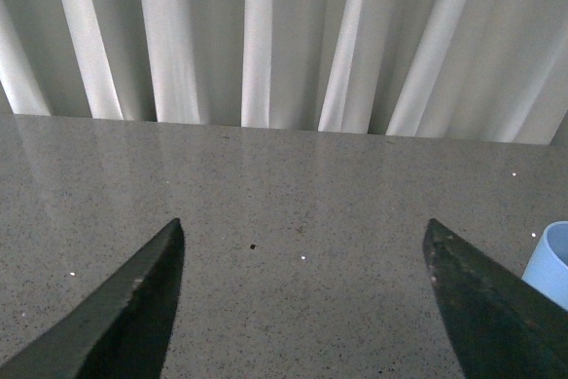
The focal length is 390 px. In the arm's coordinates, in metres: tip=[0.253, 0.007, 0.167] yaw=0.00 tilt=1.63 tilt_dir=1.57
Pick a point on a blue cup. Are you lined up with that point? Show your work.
Blue cup: pixel (550, 272)
Spot straight below the gripper: below the picture
Gap right in the picture ≈ 0.239 m
Gap up in the picture ≈ 0.161 m
Picture right, in the arm's axes = (cos(yaw), sin(yaw)) = (cos(0.00), sin(0.00)) = (1.000, 0.000)
Picture up, in the arm's axes = (-sin(yaw), cos(yaw)) = (0.000, 1.000)
Move = gap right × picture right + gap up × picture up = 0.239 × (1.000, 0.000) + 0.161 × (0.000, 1.000) = (0.239, 0.161) m
New position = tip + move = (0.253, 0.007) + (0.239, 0.161) = (0.492, 0.168) m
Distance to move = √(0.239² + 0.161²) = 0.288 m
Lined up (within 0.02 m)? 0.288 ≥ 0.02, so no
